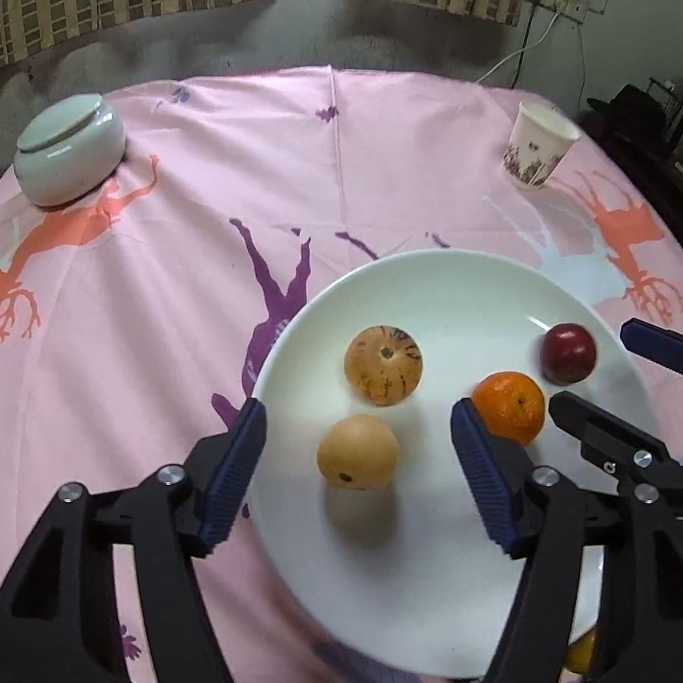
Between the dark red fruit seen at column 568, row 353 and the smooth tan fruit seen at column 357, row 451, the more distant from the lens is the dark red fruit.
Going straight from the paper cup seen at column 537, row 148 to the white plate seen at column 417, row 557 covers 362 mm.
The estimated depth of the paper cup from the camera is 313 mm.
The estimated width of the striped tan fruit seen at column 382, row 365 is 41 mm.
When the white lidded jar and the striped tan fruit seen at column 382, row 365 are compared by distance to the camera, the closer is the striped tan fruit.
